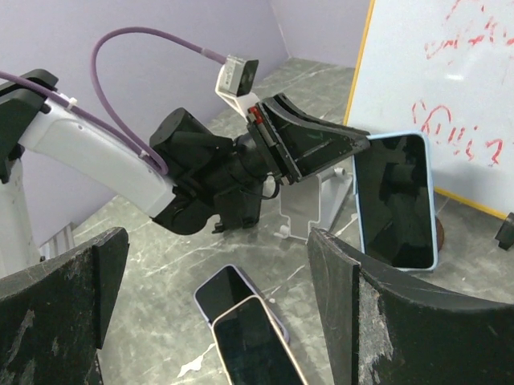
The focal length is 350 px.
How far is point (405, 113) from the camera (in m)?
0.44
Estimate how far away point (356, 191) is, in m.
0.39
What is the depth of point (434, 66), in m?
0.41
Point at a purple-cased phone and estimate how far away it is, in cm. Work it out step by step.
Location: (230, 281)
Edge pixels: (198, 307), (248, 278)
Size in pixels = √((248 − 198)² + (307 − 278)²) = 58 px
Real size ≈ 8.1 cm
Distance = focal length × real size ÷ size in pixels = 350 × 8.1 ÷ 58 = 48.9 cm
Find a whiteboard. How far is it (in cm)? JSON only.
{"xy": [459, 79], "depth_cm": 38.4}
